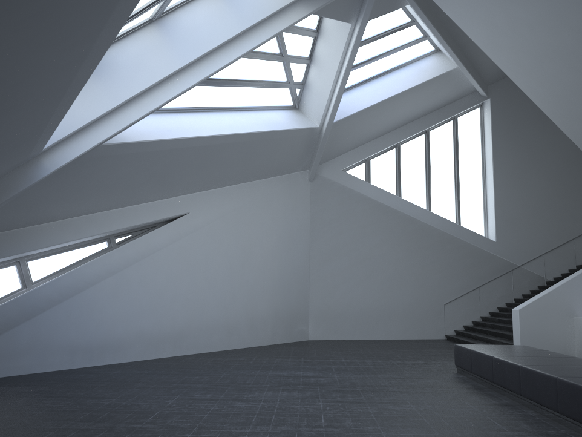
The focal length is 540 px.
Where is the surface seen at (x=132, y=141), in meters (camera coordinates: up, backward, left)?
(1.61, -11.31, 3.32)

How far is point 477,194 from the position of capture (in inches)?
853

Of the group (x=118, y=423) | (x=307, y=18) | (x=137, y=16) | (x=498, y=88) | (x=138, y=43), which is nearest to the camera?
(x=118, y=423)

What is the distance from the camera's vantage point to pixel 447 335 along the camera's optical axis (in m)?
19.7

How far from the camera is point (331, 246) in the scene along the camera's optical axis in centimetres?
1917

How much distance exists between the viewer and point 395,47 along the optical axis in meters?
18.3

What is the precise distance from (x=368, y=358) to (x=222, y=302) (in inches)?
169

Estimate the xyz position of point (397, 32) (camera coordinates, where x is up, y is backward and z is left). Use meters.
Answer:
(6.17, -17.79, -3.53)

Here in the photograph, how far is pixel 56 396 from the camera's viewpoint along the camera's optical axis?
8055 millimetres

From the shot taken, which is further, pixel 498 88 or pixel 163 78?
pixel 498 88

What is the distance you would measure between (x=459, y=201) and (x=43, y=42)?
760 inches

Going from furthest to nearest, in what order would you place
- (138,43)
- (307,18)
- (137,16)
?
1. (307,18)
2. (138,43)
3. (137,16)

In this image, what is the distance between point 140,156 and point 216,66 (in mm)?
2613

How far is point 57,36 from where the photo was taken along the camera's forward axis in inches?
159

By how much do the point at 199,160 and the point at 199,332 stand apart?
4477 mm

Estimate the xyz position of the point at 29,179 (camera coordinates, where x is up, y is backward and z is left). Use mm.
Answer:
(687, -9498, 4605)

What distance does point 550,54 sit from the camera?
11.7 metres

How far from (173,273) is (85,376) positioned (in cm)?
392

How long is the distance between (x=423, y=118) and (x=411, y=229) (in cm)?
443

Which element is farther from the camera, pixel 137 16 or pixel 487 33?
pixel 487 33

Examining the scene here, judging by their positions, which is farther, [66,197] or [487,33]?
[487,33]

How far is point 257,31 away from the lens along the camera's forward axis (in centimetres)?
1153

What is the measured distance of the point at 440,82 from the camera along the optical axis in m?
19.5
